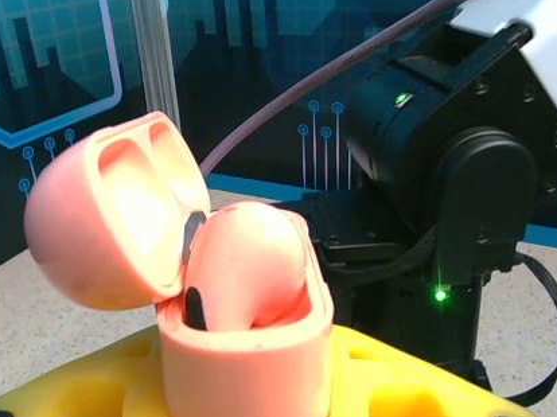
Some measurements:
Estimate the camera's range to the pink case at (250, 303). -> 6.3 centimetres.
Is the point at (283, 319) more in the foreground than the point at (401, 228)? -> Yes.
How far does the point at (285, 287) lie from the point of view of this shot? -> 6.5 centimetres.
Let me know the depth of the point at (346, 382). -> 7.4 centimetres.
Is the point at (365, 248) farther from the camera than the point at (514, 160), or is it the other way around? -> The point at (365, 248).
